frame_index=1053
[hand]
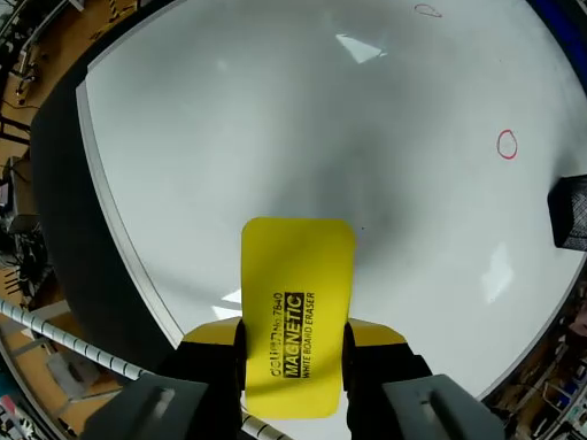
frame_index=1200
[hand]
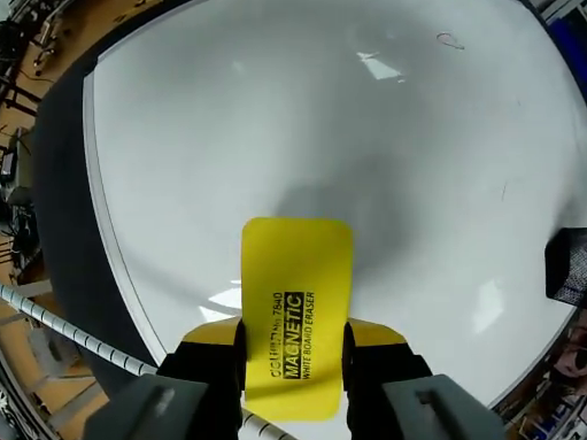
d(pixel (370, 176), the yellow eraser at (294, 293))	4.1 inches
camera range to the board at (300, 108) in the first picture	6.4 inches
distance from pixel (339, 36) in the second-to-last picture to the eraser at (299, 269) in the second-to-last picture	7.7 inches
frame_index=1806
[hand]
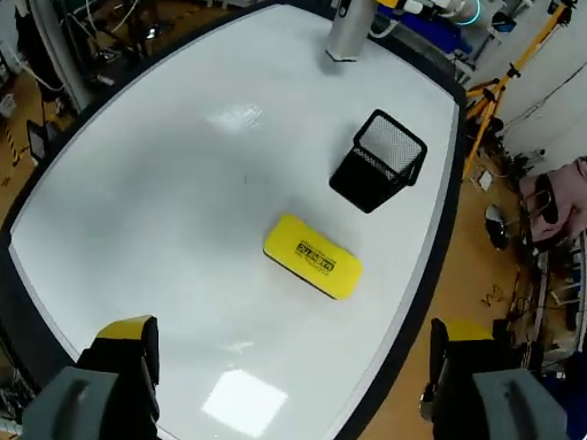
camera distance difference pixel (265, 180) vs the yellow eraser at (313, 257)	1.8 inches
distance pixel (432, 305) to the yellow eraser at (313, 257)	49.2 inches
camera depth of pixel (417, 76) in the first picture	6.4 inches
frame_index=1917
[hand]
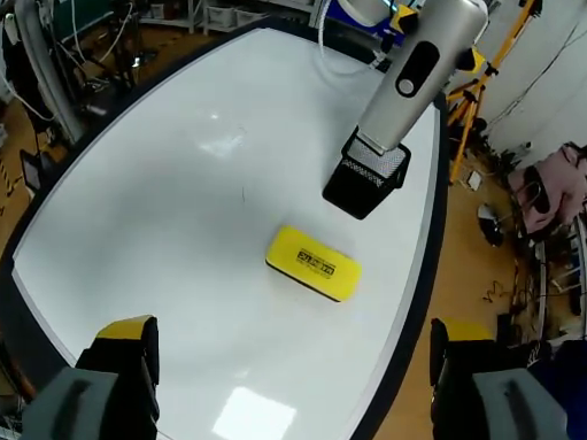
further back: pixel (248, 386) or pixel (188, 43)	pixel (188, 43)
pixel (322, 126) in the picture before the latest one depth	13.9 inches
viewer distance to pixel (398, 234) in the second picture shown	6.3 inches
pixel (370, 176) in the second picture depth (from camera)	6.4 inches
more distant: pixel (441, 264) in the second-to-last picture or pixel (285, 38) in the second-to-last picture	pixel (285, 38) in the second-to-last picture
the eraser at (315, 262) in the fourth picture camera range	10.8 inches
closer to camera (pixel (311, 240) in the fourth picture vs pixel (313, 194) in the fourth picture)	pixel (311, 240) in the fourth picture
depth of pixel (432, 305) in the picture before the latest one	45.1 inches
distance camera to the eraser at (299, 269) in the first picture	3.7 inches
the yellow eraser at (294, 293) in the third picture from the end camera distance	3.7 inches
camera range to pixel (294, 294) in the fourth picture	11.0 inches
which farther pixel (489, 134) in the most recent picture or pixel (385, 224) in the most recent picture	pixel (489, 134) in the most recent picture
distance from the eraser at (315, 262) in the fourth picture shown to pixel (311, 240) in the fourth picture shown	1.1 inches
